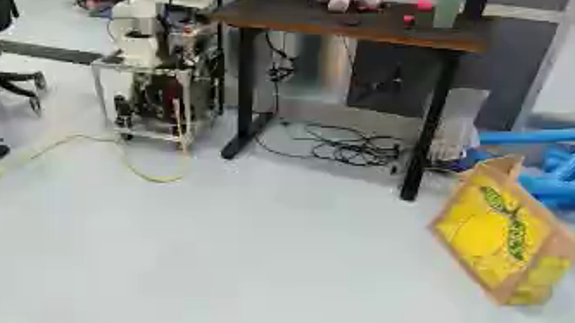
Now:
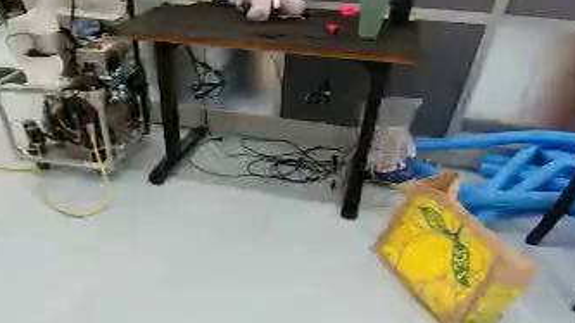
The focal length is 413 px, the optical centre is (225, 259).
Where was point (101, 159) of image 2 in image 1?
[181, 133]
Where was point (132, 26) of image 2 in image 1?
[222, 13]
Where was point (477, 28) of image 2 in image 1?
[549, 26]
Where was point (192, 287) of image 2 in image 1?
[260, 247]
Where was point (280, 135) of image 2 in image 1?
[345, 123]
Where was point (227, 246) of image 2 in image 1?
[291, 215]
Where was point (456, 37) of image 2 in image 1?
[528, 33]
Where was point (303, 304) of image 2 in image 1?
[360, 269]
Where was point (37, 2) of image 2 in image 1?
out of view
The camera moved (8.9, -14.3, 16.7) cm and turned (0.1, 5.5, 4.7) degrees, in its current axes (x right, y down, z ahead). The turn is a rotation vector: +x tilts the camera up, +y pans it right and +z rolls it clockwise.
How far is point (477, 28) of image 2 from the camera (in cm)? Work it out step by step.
In image 1: (549, 26)
Lens distortion: too large to triangulate
Depth by eye ≈ 164.9 cm
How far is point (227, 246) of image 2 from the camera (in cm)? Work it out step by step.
In image 1: (291, 215)
Lens distortion: small
Without the rotation = (291, 215) rotated by (-0.1, -5.5, -4.7) degrees = (247, 213)
Disparity in y = 213 - 246 = -33 px
Pixels from centre = 213 - 259 = -46 px
Depth = (focal length × move down - pixels from centre × move ahead) / disparity = (413 × (-14.3) - (-46) × 16.7) / (-33) = (-5905.9 - (-768.2)) / (-33) = -5137.7 / (-33) = 155.7 cm
